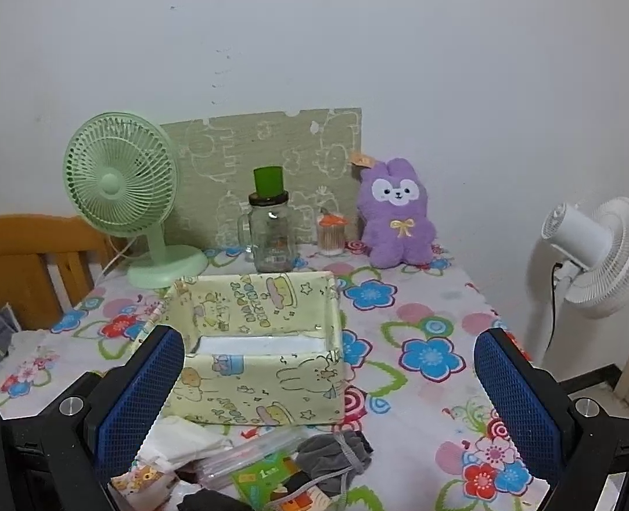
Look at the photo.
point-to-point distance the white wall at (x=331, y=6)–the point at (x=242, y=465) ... 756 millimeters
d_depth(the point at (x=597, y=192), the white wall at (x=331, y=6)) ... 152 millimeters
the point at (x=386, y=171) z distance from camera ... 687 millimeters
